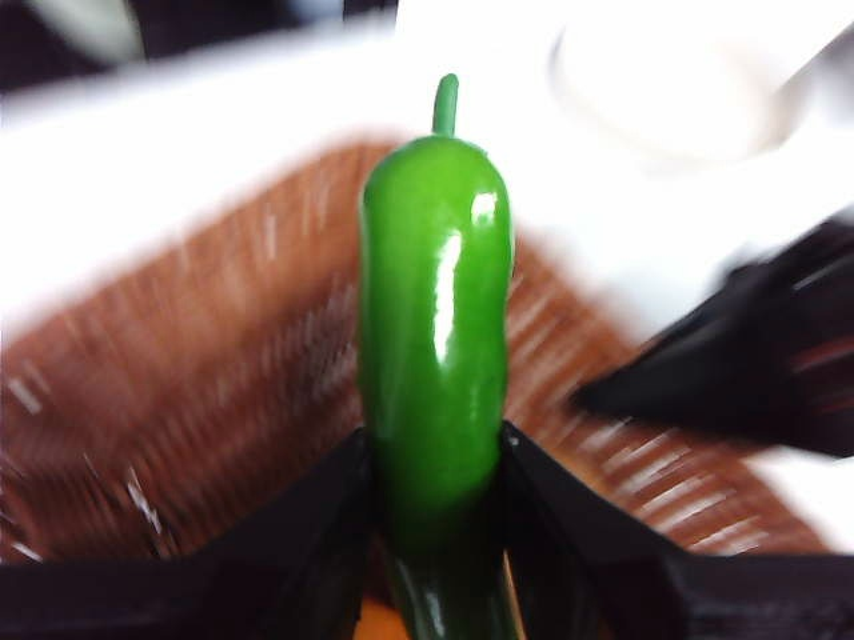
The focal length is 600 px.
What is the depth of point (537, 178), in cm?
46.1
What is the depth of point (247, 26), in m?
0.479
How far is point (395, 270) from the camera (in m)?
0.106
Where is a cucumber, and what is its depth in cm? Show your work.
Pixel: (435, 360)
Edge pixels: (357, 361), (505, 356)
Size in pixels = sqrt((505 - 357)^2 + (361 - 356)^2) = 148 px
Actual size: about 2.8 cm
Depth = focal length * actual size / size in pixels = 600 * 2.8 / 148 = 11.4 cm
